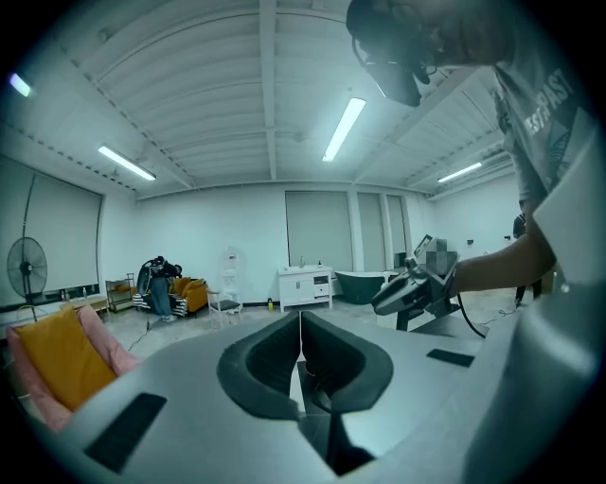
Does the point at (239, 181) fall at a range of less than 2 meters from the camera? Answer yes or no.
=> no
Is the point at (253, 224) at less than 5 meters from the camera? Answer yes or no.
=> yes
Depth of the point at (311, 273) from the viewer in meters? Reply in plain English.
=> From where the picture was taken, the point at (311, 273) is about 2.60 meters away.
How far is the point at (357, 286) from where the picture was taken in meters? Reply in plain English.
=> The point at (357, 286) sits 2.54 meters from the camera.
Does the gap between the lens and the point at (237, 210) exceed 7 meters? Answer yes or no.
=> no
